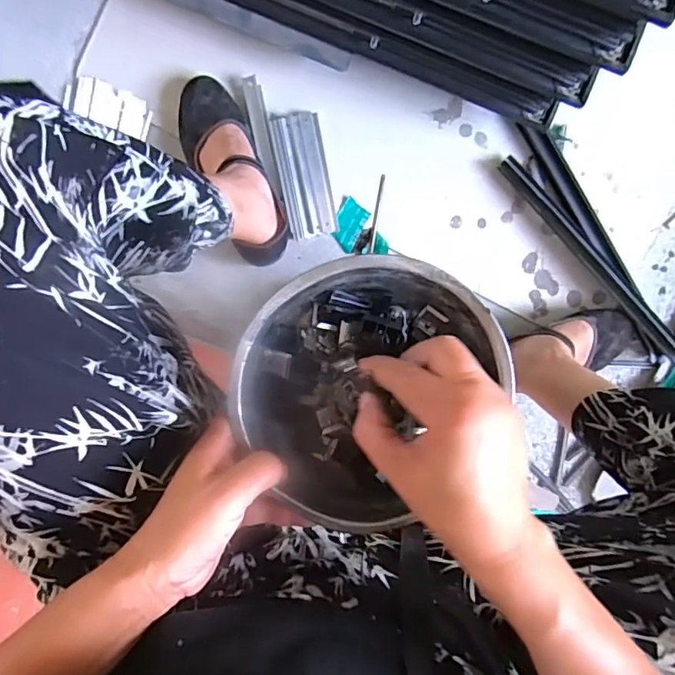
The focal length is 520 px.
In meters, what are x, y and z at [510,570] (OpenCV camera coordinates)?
(0.091, 0.122, 0.275)

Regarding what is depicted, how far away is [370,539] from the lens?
1.474ft

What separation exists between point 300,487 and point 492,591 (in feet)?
0.475

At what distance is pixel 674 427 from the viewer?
1.641ft

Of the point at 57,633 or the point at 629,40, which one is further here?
the point at 629,40

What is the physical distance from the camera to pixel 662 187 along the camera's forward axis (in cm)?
77.6

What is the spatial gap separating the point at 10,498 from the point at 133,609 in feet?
0.340

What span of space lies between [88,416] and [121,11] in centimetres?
63.0

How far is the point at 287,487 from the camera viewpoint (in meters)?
0.368

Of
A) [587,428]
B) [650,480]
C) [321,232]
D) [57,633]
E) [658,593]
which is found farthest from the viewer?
[321,232]

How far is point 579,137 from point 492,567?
69.1 centimetres

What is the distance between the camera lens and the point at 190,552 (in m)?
0.297

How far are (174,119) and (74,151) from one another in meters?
0.420

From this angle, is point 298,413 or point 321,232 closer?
point 298,413

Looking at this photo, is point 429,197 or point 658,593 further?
point 429,197

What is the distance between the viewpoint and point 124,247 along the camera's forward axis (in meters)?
0.414

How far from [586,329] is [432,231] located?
10.08 inches

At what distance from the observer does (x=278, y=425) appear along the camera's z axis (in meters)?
0.381

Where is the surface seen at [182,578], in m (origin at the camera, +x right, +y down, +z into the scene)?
(-0.090, 0.139, 0.302)

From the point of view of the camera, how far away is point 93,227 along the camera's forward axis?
36.6 centimetres

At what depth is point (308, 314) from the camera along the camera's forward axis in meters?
0.370

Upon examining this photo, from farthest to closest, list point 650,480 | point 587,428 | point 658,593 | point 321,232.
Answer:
1. point 321,232
2. point 587,428
3. point 650,480
4. point 658,593

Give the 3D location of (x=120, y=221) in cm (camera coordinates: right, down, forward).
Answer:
(-16.2, -8.6, 39.0)
